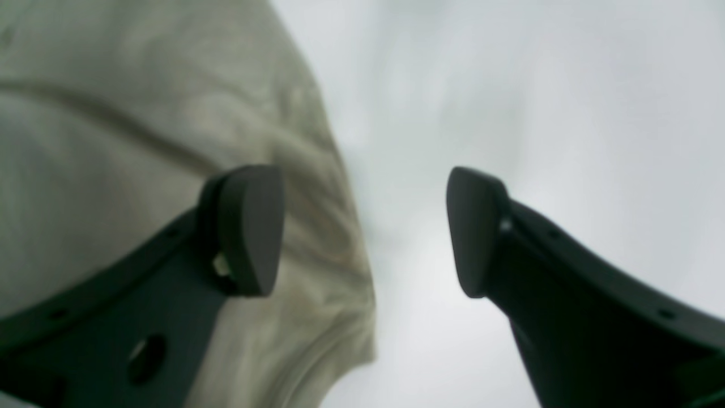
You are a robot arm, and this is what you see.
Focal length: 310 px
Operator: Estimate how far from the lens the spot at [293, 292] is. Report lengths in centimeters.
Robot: 20.5cm from the camera.
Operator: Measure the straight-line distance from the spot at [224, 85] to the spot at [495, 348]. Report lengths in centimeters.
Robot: roughly 24.9cm
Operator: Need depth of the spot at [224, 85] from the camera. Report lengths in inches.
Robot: 7.6in from the camera.
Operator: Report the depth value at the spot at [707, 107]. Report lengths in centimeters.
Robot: I'd estimate 22.8cm.
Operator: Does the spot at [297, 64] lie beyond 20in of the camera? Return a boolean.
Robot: false
